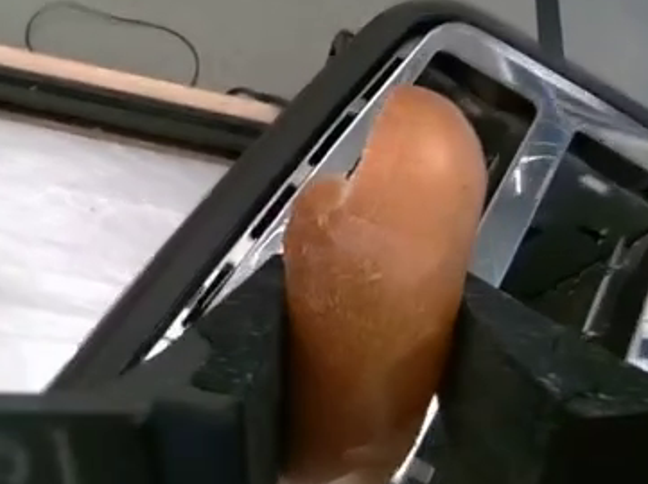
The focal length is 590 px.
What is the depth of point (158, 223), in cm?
33.1
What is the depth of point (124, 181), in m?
0.340
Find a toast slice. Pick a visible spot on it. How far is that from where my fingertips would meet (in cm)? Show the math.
Where the fingertips would meet: pixel (363, 281), depth ≈ 10.9 cm
Toast slice: pixel (379, 242), depth ≈ 8.0 cm
Ahead = object depth − fingertip depth = 8.0 − 10.9 = -2.9 cm
Right of the fingertips ≈ -0.1 cm
Down from the fingertips ≈ -1.0 cm
Distance = √(ahead² + right² + down²) = √((-2.9)² + (-0.1)² + (-1.0)²) = 3.1 cm
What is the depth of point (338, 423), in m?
0.088
